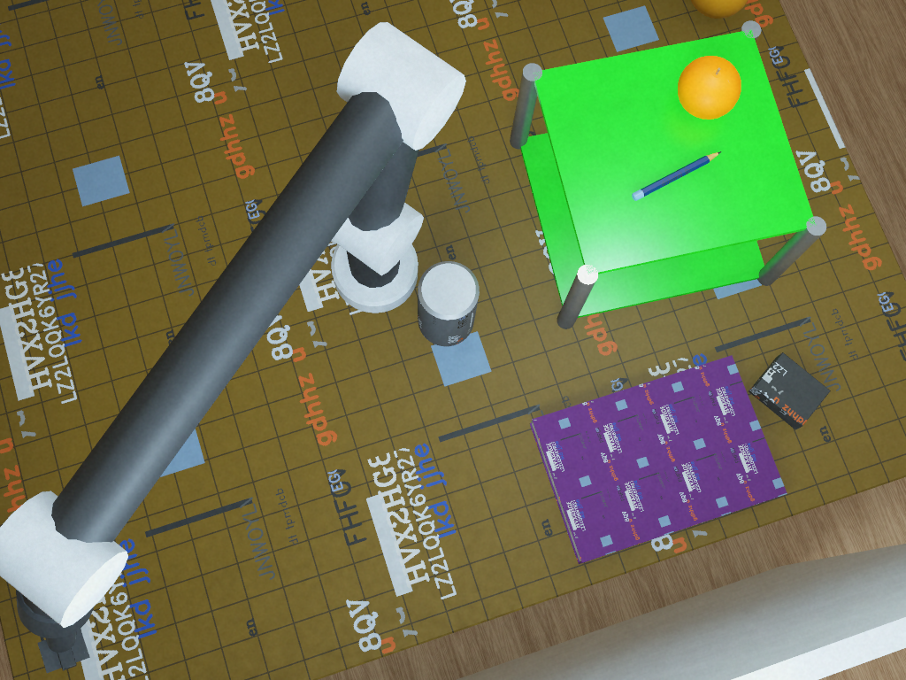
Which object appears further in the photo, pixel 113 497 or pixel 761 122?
pixel 761 122

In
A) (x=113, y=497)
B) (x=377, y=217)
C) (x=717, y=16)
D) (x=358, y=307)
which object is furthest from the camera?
(x=717, y=16)

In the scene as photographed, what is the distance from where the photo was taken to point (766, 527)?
6.960 ft

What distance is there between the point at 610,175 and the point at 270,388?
45.3cm

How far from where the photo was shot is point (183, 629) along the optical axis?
1202 millimetres

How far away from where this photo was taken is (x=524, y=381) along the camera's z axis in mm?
1284

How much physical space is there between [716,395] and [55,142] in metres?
0.84

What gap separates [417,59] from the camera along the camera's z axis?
0.93 metres

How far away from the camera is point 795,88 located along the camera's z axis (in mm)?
1391

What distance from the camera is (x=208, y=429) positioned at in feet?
4.13

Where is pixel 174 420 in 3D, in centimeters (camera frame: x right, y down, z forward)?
(-22.7, 6.5, 90.2)

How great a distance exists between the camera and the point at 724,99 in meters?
1.14

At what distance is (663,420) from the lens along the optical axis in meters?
1.25

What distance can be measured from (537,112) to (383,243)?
1.198 ft

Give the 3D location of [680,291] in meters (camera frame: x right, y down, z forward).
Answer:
(0.270, -0.057, 1.311)

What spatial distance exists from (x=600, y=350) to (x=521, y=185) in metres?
0.23

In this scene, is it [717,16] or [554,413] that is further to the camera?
[717,16]
